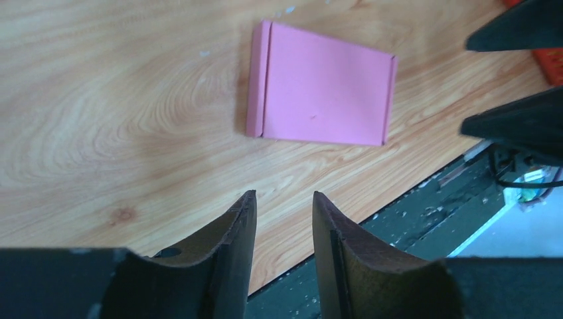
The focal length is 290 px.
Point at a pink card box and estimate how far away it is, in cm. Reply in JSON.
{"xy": [323, 78], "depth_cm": 22.3}
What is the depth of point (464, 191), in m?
0.372
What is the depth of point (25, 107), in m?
0.164
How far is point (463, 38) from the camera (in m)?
0.329
